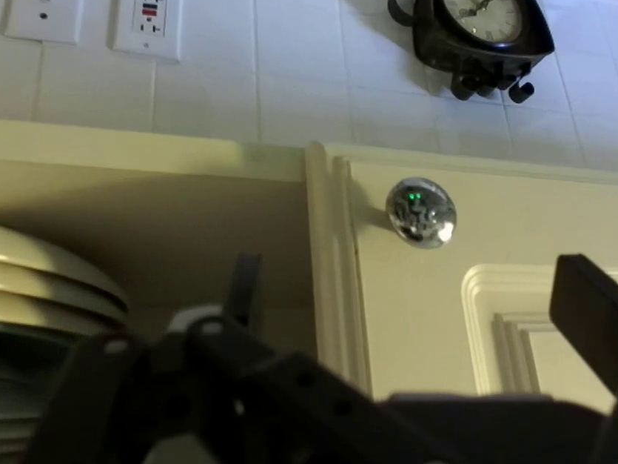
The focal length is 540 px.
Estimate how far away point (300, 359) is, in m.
0.097
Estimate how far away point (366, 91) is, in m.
0.653
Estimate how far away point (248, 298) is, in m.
0.128
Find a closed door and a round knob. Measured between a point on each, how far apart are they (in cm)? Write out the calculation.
Closed door: at (415, 343), depth ≈ 21.0 cm
Round knob: at (421, 213), depth ≈ 21.7 cm
Difference in the image plane ≈ 5.1 cm
Depth difference = 21.7 - 21.0 = 0.7 cm
Total distance = sqrt(difference in the image plane^2 + depth difference^2) = sqrt(5.1^2 + 0.7^2) = 5.1 cm
